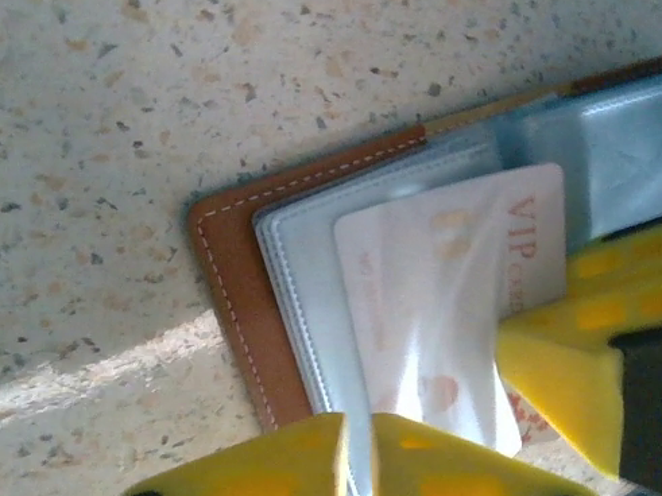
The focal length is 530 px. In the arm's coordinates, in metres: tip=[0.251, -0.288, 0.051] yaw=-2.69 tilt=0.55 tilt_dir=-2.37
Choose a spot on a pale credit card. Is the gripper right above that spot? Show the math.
Pale credit card: pixel (438, 294)
Going straight down, the gripper lands at: (285, 357)
Gap right in the image ≈ 0.037 m
Gap up in the image ≈ 0.011 m
Image right, in the arm's axes = (cos(yaw), sin(yaw)) = (cos(-2.69), sin(-2.69)) = (-0.900, -0.436)
Image up, in the arm's axes = (-sin(yaw), cos(yaw)) = (0.436, -0.900)
Move = gap right × image right + gap up × image up = 0.037 × (-0.900, -0.436) + 0.011 × (0.436, -0.900) = (-0.029, -0.026) m
New position = tip + move = (0.251, -0.288) + (-0.029, -0.026) = (0.222, -0.314) m
Length of the move = √((-0.029)² + (-0.026)²) = 0.039 m
Lined up (within 0.02 m)? 0.039 ≥ 0.02, so no
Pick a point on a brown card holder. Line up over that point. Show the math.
Brown card holder: pixel (236, 289)
Going straight down, the gripper lands at: (285, 357)
Gap right in the image ≈ -0.009 m
Gap up in the image ≈ 0.018 m
Image right, in the arm's axes = (cos(yaw), sin(yaw)) = (cos(-2.69), sin(-2.69)) = (-0.900, -0.436)
Image up, in the arm's axes = (-sin(yaw), cos(yaw)) = (0.436, -0.900)
Move = gap right × image right + gap up × image up = -0.009 × (-0.900, -0.436) + 0.018 × (0.436, -0.900) = (0.016, -0.012) m
New position = tip + move = (0.251, -0.288) + (0.016, -0.012) = (0.267, -0.300) m
Length of the move = √(0.016² + (-0.012)²) = 0.02000 m
Lined up before moving (within 0.02 m)? 0.02000 ≥ 0.02, so no
